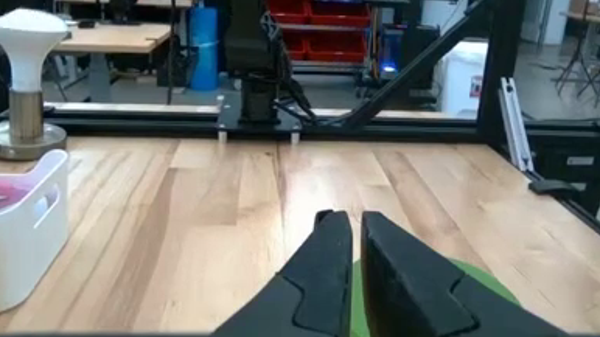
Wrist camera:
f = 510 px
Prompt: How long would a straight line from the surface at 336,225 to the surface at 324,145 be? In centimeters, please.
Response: 65.1

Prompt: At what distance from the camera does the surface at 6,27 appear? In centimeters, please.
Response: 58.2

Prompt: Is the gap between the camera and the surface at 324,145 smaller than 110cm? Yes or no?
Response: Yes

